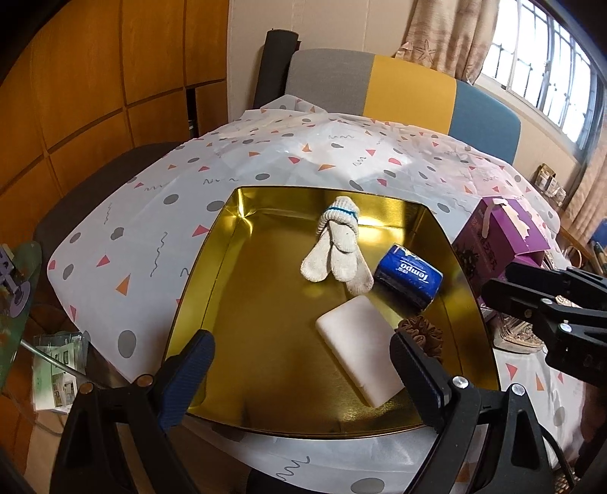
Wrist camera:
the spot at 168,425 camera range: 6 cm.
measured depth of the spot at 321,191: 30 cm.
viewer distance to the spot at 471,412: 5 cm.
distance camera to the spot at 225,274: 26 cm.
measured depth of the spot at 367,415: 16 cm.
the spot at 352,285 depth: 24 cm.
